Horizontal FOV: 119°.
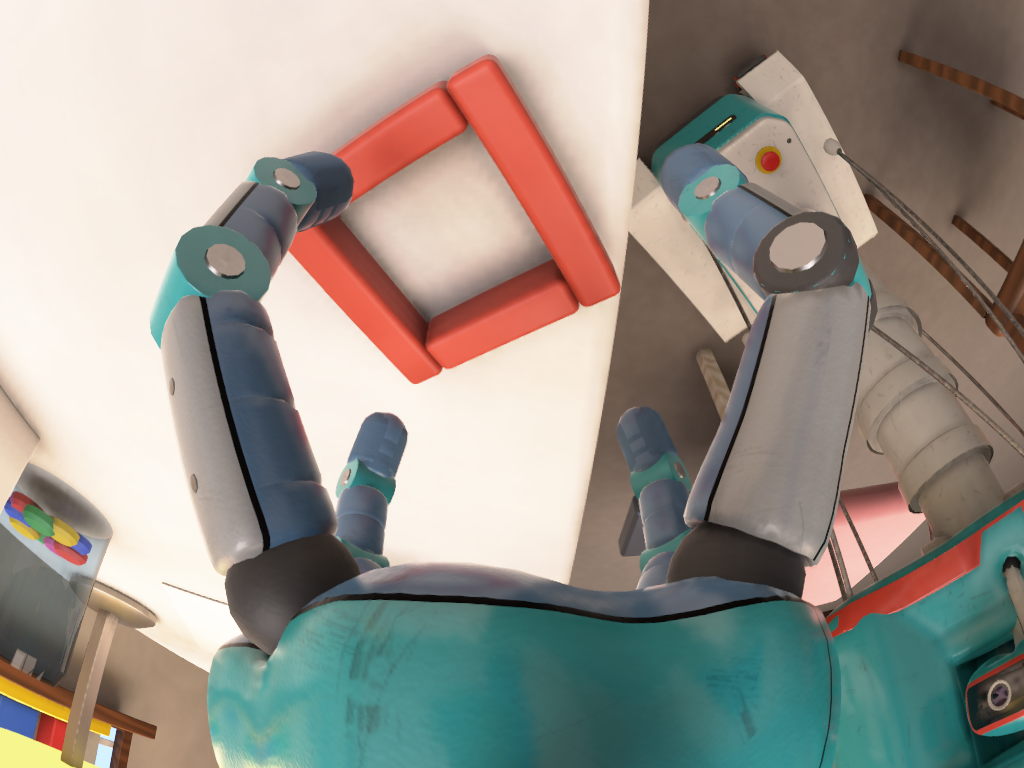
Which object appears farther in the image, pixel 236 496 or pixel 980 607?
pixel 980 607

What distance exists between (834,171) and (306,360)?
3.187 feet

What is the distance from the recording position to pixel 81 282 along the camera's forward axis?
15.9 centimetres

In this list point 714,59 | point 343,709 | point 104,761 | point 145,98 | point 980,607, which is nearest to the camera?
point 343,709

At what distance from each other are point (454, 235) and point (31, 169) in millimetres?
185

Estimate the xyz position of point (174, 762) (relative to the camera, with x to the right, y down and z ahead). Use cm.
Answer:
(-129.7, 145.4, 118.0)

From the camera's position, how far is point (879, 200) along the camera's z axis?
89.6 cm

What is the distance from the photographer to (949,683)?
9.51 inches

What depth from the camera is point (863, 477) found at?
1.715 m

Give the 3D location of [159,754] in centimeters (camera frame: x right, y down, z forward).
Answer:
(-129.9, 136.5, 111.9)

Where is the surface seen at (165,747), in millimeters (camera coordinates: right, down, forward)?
(-1299, 1362, 1166)

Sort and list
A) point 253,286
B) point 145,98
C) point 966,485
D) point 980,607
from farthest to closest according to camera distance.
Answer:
point 966,485 > point 980,607 > point 145,98 > point 253,286

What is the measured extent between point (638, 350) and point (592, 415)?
1041 millimetres

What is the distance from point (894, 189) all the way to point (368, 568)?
132.0 cm

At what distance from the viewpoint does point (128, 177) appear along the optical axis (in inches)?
5.19

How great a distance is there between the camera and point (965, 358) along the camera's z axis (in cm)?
124.6

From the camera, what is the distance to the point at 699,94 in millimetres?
778

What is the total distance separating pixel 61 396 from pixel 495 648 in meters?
0.323

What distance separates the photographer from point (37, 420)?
22.4 centimetres

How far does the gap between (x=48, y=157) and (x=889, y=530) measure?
134.5cm

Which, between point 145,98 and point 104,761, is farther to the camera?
point 104,761

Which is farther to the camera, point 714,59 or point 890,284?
point 890,284

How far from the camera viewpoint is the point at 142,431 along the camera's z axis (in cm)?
22.9
